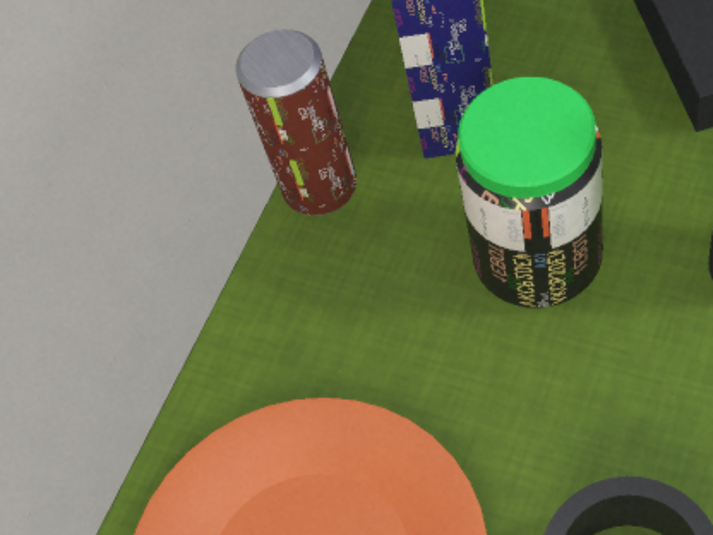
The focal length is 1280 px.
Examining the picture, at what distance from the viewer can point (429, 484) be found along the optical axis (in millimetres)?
753

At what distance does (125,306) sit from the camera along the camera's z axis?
1686mm

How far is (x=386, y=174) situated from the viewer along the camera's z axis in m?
0.894

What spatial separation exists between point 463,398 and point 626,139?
22.3 centimetres

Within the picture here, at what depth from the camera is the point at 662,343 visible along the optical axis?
0.789 meters

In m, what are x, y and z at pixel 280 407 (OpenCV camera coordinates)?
(-0.047, 0.086, 0.793)

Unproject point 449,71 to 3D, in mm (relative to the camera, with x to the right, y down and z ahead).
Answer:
(60, -125, 820)

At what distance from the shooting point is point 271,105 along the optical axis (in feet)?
2.568

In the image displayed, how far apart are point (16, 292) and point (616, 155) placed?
106.5 cm

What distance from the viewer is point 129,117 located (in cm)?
185.6

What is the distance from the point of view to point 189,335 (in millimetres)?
1646

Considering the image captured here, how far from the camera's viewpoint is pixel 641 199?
84.8 cm
